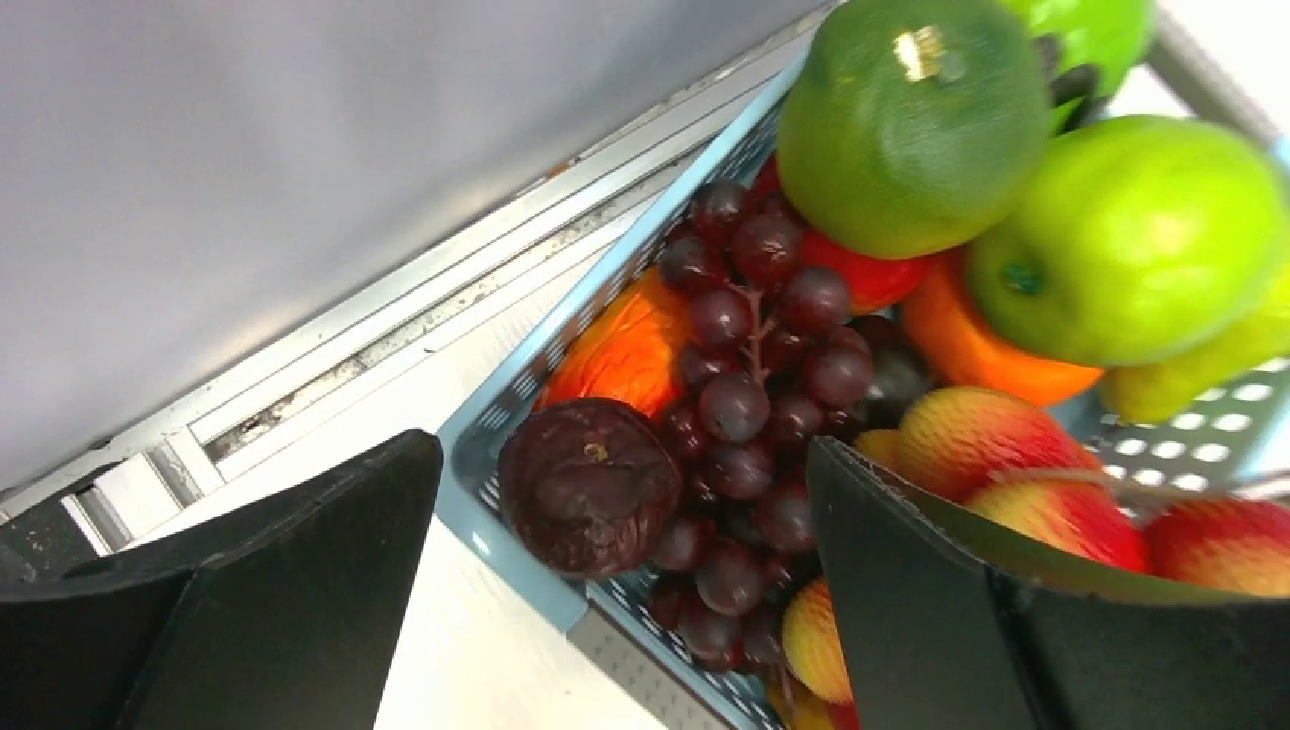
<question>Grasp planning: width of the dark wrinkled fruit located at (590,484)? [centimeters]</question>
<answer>Looks like 5.0 centimeters.</answer>
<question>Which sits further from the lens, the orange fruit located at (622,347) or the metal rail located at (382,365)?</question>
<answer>Looks like the metal rail.</answer>
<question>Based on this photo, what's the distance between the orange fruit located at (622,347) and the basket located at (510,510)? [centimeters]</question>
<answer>~6.8 centimeters</answer>
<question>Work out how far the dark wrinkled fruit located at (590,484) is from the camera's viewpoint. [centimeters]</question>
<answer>17.2 centimeters or so.</answer>
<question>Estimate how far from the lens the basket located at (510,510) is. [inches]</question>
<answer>Close to 7.1 inches.</answer>
